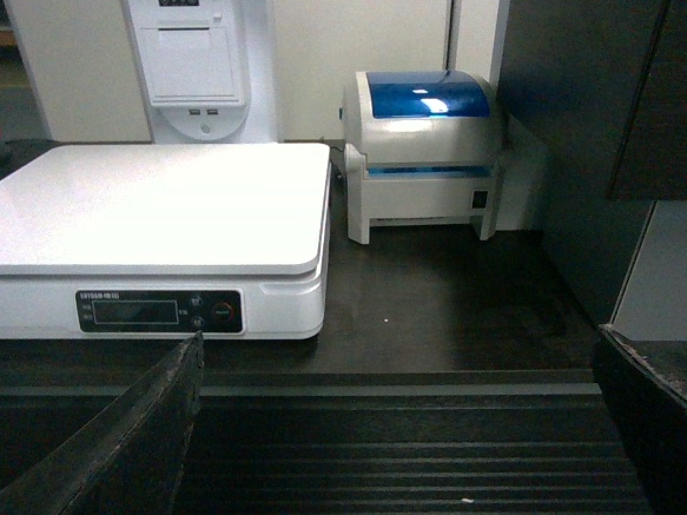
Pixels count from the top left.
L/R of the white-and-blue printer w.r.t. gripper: right
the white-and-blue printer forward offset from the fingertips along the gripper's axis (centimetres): 40.0
